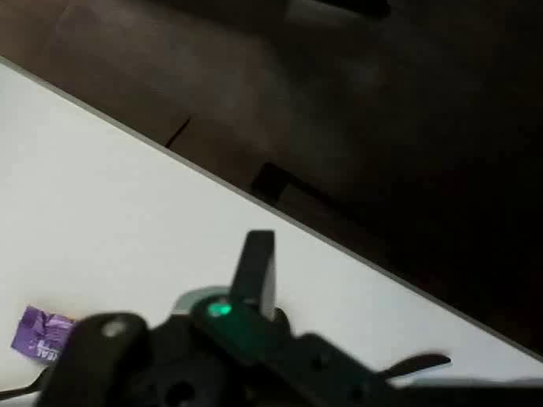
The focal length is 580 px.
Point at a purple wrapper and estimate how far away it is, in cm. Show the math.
Pixel: (43, 328)
Edge pixels: (32, 358), (50, 313)
Apparent size = sqrt((50 - 32)^2 + (358 - 313)^2) = 48 px
Physical size: about 4.4 cm
Depth = focal length * physical size / apparent size = 580 * 4.4 / 48 = 53.2 cm
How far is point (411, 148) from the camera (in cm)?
148.3
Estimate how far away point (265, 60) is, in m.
1.387
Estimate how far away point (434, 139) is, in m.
1.488
